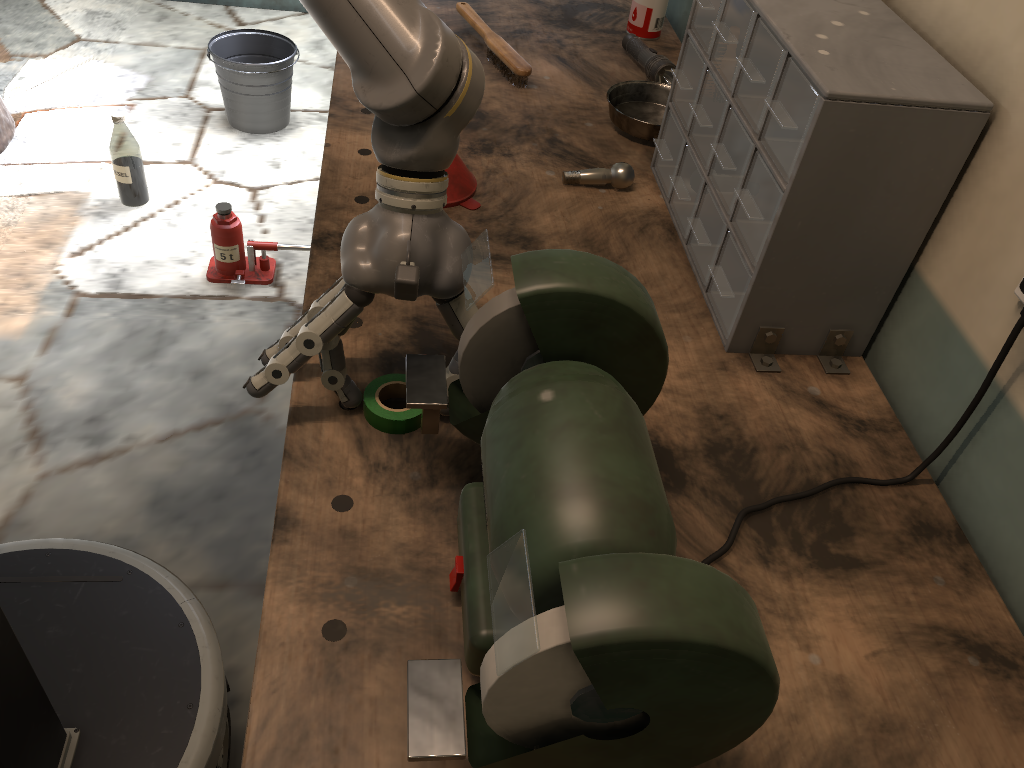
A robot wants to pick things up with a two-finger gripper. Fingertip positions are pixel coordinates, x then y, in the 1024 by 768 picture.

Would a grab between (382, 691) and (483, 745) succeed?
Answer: Yes

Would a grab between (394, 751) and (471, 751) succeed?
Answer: Yes

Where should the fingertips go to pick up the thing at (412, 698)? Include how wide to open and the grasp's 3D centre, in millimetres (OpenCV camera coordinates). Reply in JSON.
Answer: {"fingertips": [[386, 731], [478, 728]], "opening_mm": 56, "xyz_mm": [-48, 211, 523]}

